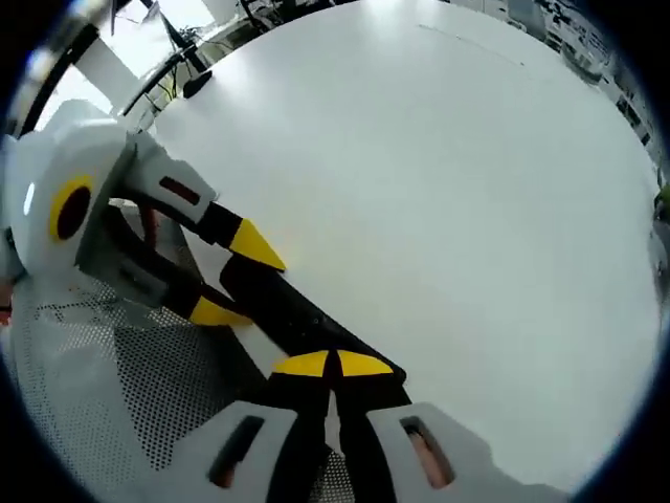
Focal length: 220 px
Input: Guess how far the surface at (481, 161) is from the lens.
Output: 15.1 cm
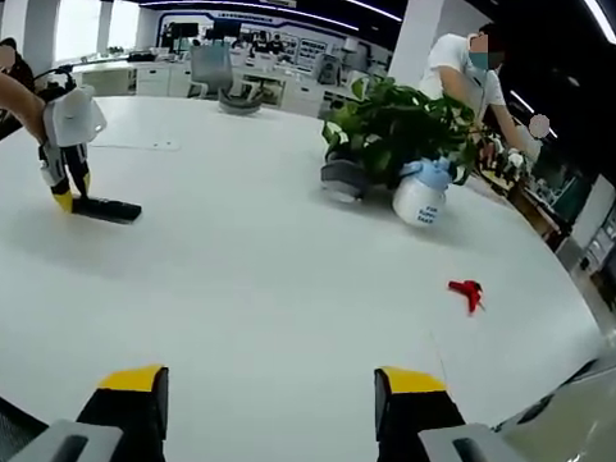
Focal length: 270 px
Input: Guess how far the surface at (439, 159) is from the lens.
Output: 51.7 cm
